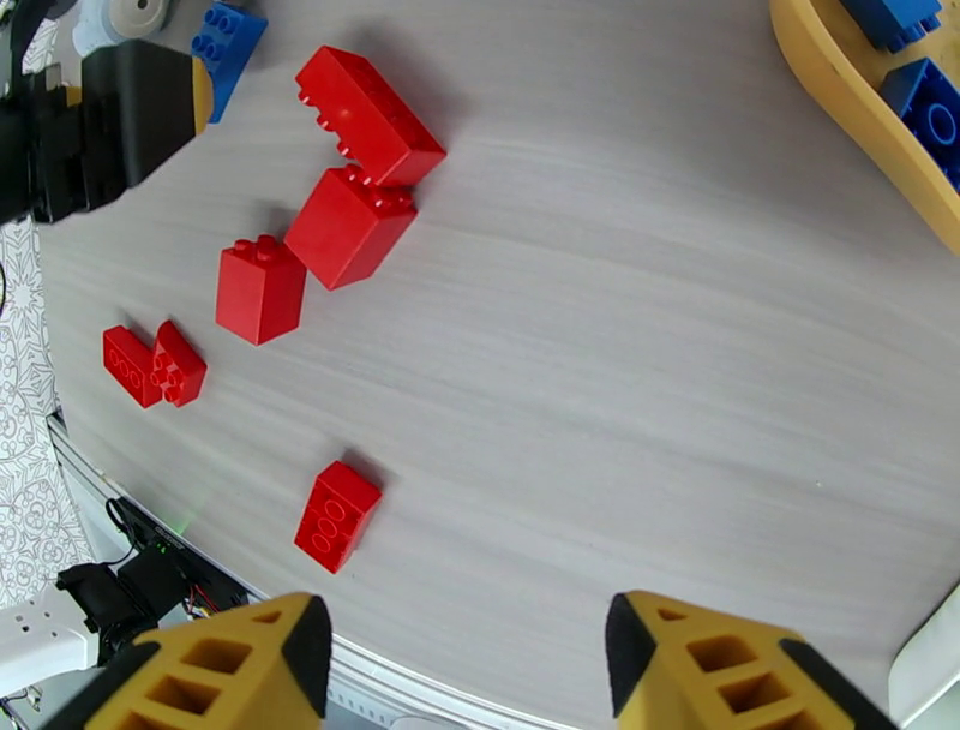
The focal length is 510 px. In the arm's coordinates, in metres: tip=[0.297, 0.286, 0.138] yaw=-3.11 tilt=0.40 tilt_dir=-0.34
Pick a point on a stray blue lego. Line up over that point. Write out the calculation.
Stray blue lego: at (225, 43)
Where the gripper would land: (599, 395)
Error right in the image ≈ -0.175 m
Error up in the image ≈ 0.171 m
Image right, in the arm's axes = (cos(yaw), sin(yaw)) = (cos(-3.11), sin(-3.11)) = (-1.000, -0.032)
Image up, in the arm's axes = (-sin(yaw), cos(yaw)) = (0.032, -1.000)
Move = error right × image right + error up × image up = -0.175 × (-1.000, -0.032) + 0.171 × (0.032, -1.000) = (0.180, -0.165) m
Target = tip + move = (0.297, 0.286) + (0.180, -0.165) = (0.477, 0.121) m
Length of the move = √(0.180² + (-0.165)²) = 0.244 m
Lined up to begin with (within 0.02 m)? 0.244 ≥ 0.02, so no
